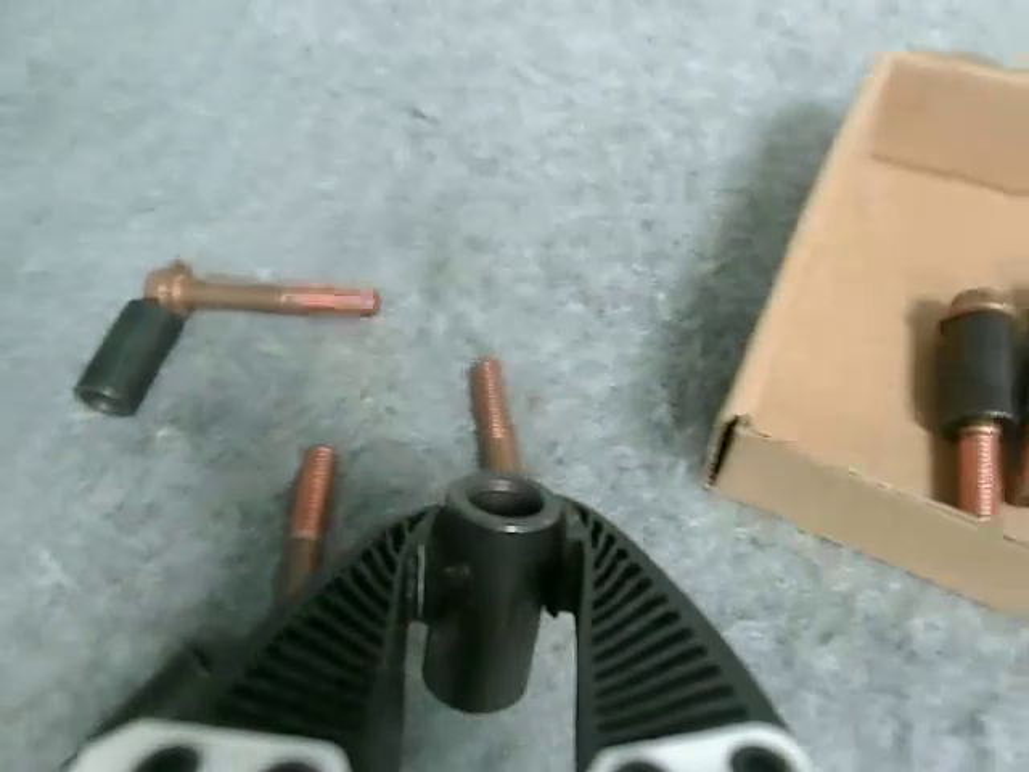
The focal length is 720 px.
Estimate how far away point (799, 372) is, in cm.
21.8
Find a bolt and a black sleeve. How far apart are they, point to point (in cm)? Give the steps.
Bolt: pixel (491, 415), depth: about 20.9 cm
Black sleeve: pixel (476, 600), depth: about 11.5 cm
Gap in the image plane: about 2.6 cm
Depth gap = 20.9 - 11.5 = 9.4 cm
Total distance = sqrt(gap in the image plane^2 + depth gap^2) = sqrt(2.6^2 + 9.4^2) = 9.8 cm
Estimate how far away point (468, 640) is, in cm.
11.8
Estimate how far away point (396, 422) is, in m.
0.22
